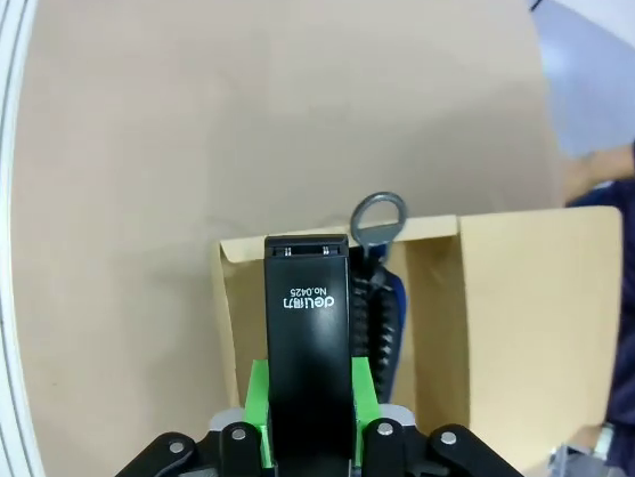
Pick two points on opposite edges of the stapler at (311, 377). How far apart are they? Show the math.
Actual span ~ 2.6 cm
Endpoints: (268, 379), (351, 377)
Apparent span = sqrt((351 - 268)**2 + (379 - 377)**2) = 83 px
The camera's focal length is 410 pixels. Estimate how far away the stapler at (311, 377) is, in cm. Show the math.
Distance = focal length * actual span / apparent span = 410 * 2.6 / 83 = 12.8 cm
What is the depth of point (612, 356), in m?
0.35
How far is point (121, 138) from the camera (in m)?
0.31
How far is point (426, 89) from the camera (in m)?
0.39
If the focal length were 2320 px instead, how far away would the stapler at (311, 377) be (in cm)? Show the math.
Distance = focal length * actual span / apparent span = 2320 * 2.6 / 83 = 72.7 cm
